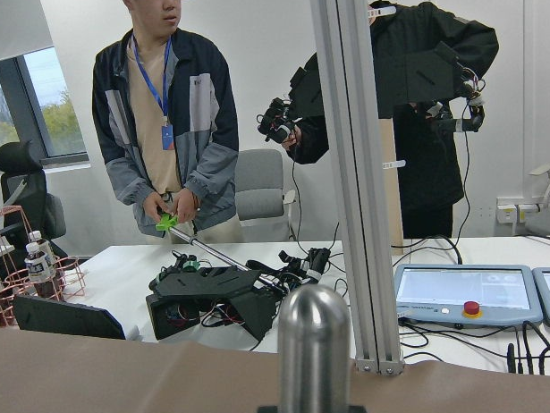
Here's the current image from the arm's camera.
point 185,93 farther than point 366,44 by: 0.93 m
